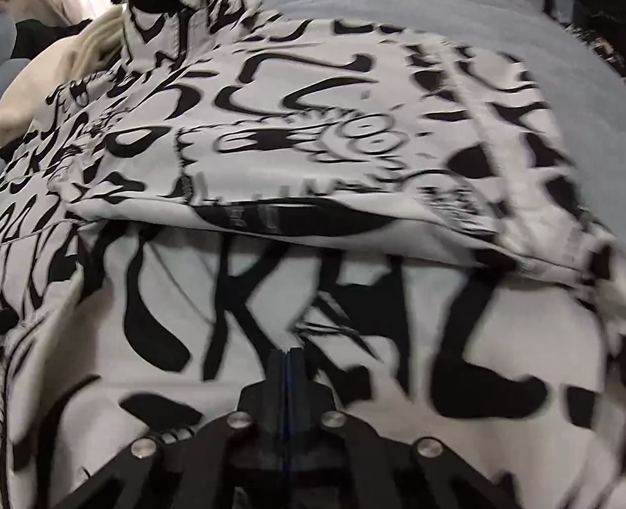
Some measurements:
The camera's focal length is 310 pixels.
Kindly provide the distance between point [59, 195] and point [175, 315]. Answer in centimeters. about 20.0 cm
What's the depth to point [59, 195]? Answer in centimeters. about 20.4 cm
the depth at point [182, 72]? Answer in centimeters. about 23.8 cm
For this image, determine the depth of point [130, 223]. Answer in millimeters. about 156 mm
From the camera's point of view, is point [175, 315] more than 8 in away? no
